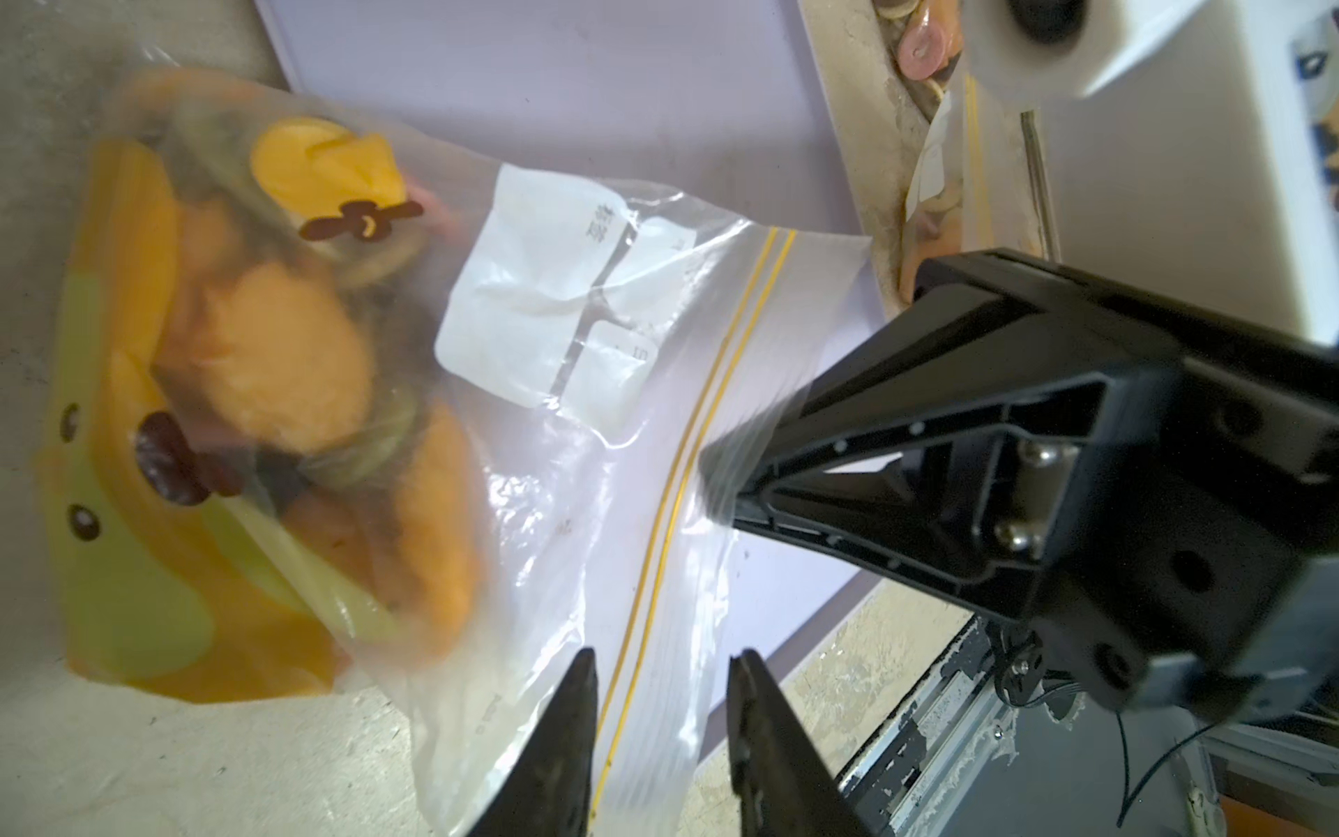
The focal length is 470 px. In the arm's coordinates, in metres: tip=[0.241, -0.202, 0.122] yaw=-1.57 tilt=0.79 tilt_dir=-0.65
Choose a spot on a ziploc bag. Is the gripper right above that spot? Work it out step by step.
Ziploc bag: at (653, 305)
Where the gripper would land: (523, 581)
Error right in the picture ≈ -0.004 m
Error up in the picture ≈ 0.073 m
Picture right, in the arm's axes = (cos(yaw), sin(yaw)) = (cos(-1.57), sin(-1.57)) = (0.001, -1.000)
Picture up, in the arm's axes = (-sin(yaw), cos(yaw)) = (1.000, 0.001)
Move = error right × picture right + error up × picture up = -0.004 × (0.001, -1.000) + 0.073 × (1.000, 0.001) = (0.073, 0.004) m
New position = tip + move = (0.241, -0.202) + (0.073, 0.004) = (0.314, -0.198) m
Distance to move = √(0.073² + 0.004²) = 0.073 m
Lined up (within 0.02 m)? 0.073 ≥ 0.02, so no
